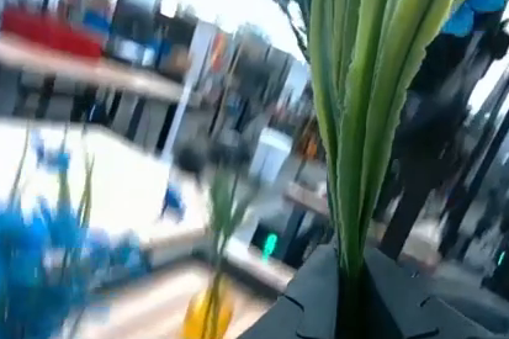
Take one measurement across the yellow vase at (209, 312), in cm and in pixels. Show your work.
True size ≈ 6.4 cm
Endpoints: (189, 307), (230, 319)
Apparent size = √((230 - 189)² + (319 - 307)²) = 43 px
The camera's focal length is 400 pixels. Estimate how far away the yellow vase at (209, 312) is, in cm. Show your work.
Distance from the camera = focal length · true size / apparent size = 400 · 6.4 / 43 = 59.5 cm
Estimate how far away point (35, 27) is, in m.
2.661
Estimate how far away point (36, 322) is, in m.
0.210
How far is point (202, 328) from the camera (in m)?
0.560
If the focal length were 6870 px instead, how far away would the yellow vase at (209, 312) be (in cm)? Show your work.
Distance from the camera = focal length · true size / apparent size = 6870 · 6.4 / 43 = 1022.5 cm
